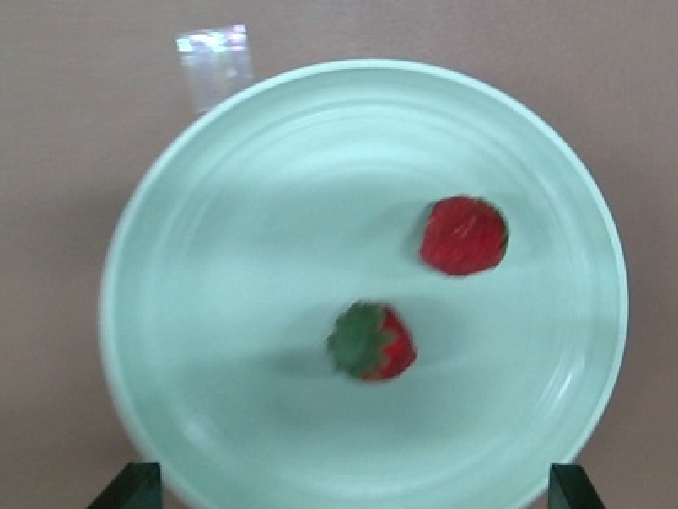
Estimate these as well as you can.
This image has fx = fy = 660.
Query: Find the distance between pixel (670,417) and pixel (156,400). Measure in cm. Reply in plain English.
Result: Going straight from pixel (670,417) to pixel (156,400) covers 22.2 cm.
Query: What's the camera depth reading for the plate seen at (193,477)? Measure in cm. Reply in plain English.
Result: The range from the camera to the plate seen at (193,477) is 26.0 cm.
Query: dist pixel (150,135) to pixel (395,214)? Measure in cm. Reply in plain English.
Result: Between pixel (150,135) and pixel (395,214), the distance is 9.9 cm.
